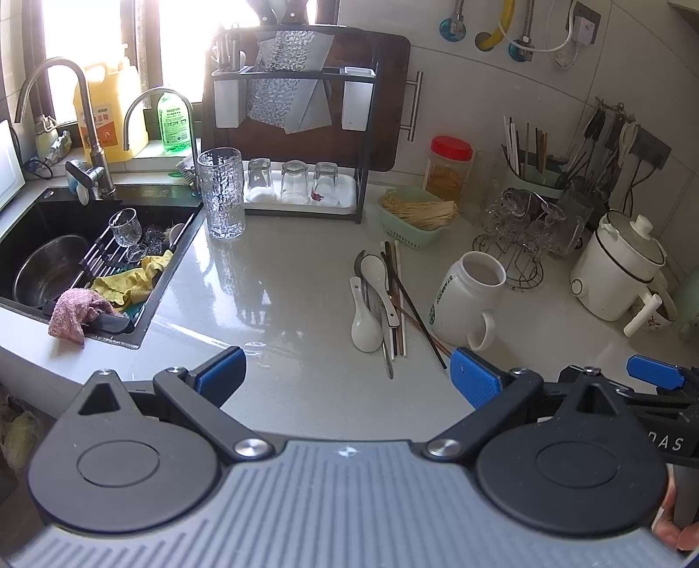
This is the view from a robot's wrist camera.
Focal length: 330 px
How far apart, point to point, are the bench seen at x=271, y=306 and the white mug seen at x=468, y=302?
290 millimetres
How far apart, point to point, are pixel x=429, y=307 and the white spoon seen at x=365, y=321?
122 millimetres
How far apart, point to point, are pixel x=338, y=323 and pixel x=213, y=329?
188 millimetres
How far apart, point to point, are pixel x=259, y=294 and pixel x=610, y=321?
722 millimetres
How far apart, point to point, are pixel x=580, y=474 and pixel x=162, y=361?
483 millimetres
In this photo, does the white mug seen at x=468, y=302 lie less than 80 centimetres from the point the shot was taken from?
yes
